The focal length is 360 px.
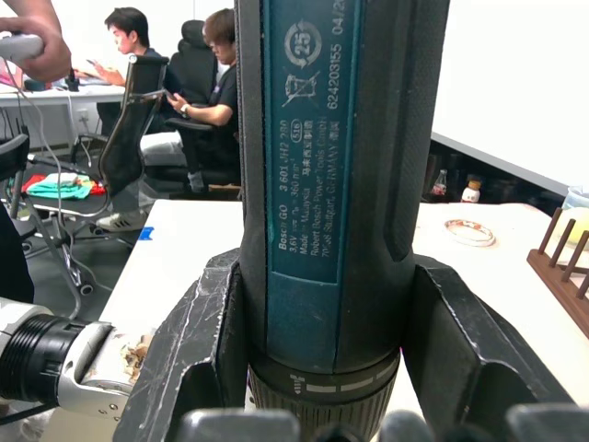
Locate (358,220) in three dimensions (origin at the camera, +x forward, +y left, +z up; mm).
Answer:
(62, -11, 0)

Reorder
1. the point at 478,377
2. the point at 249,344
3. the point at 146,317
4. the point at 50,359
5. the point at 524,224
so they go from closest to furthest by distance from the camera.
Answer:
the point at 478,377
the point at 249,344
the point at 50,359
the point at 146,317
the point at 524,224

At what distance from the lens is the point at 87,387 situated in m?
0.219

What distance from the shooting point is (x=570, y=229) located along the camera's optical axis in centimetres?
50.2

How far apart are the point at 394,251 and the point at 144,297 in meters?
0.423

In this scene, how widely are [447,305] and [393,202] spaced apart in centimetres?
2.2

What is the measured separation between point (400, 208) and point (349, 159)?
0.044ft

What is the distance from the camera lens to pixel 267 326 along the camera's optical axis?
75 millimetres

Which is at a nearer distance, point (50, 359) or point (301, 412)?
point (301, 412)

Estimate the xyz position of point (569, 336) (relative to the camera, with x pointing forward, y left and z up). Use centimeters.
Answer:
(41.5, -31.7, -13.8)

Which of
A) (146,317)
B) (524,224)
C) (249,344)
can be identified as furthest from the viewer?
(524,224)

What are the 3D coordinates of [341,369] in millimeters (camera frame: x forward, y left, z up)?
(74, -9, -31)

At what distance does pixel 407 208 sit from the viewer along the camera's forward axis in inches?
2.56

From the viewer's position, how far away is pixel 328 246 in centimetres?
6.4

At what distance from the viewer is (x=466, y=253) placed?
1.890ft

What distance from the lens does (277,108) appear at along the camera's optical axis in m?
0.060

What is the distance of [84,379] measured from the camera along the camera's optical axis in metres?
0.221

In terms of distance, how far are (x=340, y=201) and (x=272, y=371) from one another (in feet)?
0.137

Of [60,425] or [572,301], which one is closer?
[60,425]

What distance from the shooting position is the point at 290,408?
0.078m

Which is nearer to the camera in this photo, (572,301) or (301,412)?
(301,412)

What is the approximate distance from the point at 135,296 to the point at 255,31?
17.00 inches

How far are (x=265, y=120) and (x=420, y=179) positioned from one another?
2.9 centimetres
